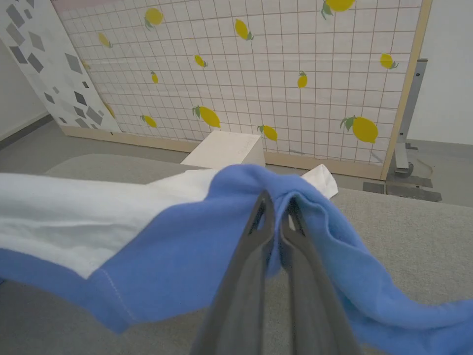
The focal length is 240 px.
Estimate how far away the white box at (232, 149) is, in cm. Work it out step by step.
True size: about 26.3 cm
Edge pixels: (193, 149), (262, 149)
Apparent size = 262 - 193 = 69 px
Depth = focal length * true size / apparent size = 240 * 26.3 / 69 = 91.5 cm
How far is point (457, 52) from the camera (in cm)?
67.6
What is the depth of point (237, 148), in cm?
88.5
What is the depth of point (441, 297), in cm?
22.7
